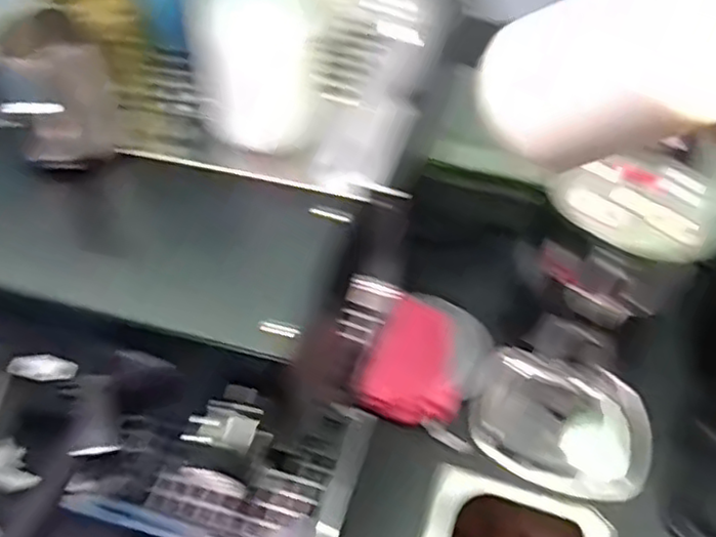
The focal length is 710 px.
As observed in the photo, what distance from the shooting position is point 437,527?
688 millimetres

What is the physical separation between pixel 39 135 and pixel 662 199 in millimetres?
466

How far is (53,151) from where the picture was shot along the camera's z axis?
0.467 meters

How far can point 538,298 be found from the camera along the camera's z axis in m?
0.777

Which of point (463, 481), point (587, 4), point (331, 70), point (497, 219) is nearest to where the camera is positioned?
point (587, 4)

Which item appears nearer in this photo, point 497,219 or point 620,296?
point 620,296

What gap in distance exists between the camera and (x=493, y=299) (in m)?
0.934

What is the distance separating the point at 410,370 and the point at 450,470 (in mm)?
114

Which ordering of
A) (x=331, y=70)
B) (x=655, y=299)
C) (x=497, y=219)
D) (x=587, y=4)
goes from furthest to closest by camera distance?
(x=497, y=219), (x=655, y=299), (x=331, y=70), (x=587, y=4)

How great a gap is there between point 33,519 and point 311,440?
0.239 m

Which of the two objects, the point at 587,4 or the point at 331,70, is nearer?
the point at 587,4

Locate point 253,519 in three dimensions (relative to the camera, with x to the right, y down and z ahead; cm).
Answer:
(-9.1, 21.7, 60.8)

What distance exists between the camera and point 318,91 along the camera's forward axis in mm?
532

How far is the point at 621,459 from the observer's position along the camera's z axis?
2.365 ft

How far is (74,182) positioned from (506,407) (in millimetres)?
518

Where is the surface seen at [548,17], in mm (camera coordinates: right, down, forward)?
(84, -111, 315)

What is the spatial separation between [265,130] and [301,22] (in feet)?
0.272

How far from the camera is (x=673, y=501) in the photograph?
73.0 centimetres

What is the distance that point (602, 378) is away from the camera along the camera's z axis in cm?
76.8

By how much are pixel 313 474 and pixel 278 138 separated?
1.006ft

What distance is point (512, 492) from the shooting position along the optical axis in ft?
2.330

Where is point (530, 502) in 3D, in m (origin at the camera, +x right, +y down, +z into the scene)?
(0.170, 0.232, 0.706)

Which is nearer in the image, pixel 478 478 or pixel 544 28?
pixel 544 28
